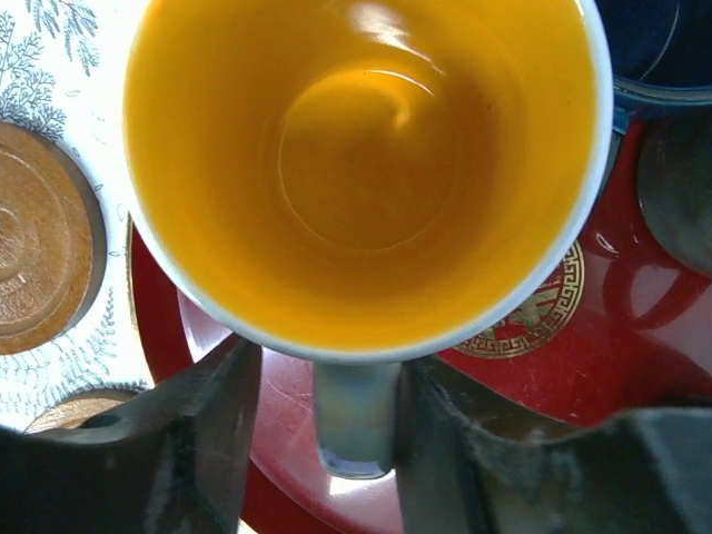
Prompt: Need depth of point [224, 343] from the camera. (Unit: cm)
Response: 11.9 centimeters

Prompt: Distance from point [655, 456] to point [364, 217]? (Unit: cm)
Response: 11.9 centimeters

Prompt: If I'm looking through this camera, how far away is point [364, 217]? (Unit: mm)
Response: 148 millimeters

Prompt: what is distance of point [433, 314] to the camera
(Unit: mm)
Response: 93 millimeters

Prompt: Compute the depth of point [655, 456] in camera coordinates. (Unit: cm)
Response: 3.3 centimeters

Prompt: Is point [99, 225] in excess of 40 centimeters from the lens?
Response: No

